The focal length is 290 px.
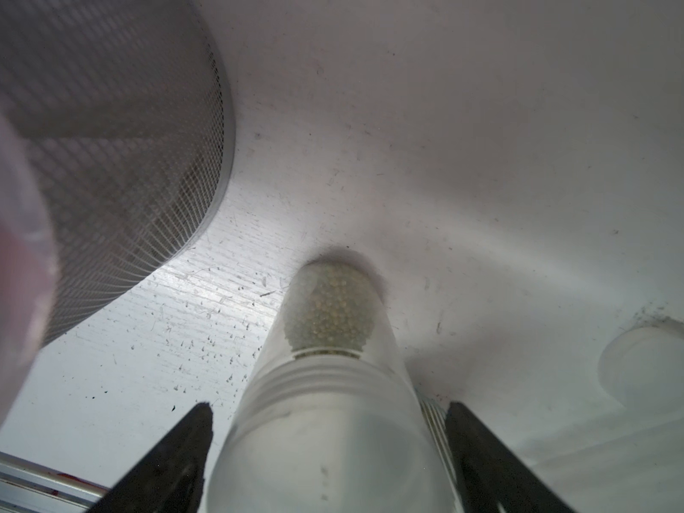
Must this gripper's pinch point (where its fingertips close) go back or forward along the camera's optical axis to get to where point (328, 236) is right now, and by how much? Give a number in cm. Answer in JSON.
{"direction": "forward", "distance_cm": 9.2}

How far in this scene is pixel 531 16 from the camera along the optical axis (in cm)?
16.2

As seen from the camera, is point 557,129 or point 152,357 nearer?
point 557,129

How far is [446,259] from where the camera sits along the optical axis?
0.635 ft

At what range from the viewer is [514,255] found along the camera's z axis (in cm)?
19.4

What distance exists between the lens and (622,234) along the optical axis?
0.193 meters

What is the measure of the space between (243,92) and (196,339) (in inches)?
6.24

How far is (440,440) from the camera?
0.171 meters

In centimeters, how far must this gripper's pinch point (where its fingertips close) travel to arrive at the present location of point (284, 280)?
11.0

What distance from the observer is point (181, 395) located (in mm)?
214

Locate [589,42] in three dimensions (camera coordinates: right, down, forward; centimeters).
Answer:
(13.7, -11.1, 16.6)

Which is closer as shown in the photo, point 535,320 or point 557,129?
point 557,129

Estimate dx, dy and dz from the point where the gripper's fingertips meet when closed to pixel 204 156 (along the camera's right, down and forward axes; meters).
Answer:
(-0.060, -0.094, 0.036)

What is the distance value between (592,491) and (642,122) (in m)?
0.258

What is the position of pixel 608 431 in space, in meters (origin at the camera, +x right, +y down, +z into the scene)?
(0.199, 0.123, 0.228)

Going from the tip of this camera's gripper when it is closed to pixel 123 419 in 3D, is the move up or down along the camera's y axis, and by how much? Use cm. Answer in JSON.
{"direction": "down", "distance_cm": 7.0}

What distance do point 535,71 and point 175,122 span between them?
19.0 centimetres

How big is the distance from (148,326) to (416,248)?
19.5cm

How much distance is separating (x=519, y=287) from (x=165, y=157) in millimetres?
214

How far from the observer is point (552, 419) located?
225mm

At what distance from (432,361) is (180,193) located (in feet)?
0.616

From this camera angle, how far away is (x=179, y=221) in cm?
13.0

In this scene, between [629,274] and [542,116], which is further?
[629,274]

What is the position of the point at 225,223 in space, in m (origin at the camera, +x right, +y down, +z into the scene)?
(-0.077, -0.020, 0.184)

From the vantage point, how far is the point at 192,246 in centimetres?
18.7
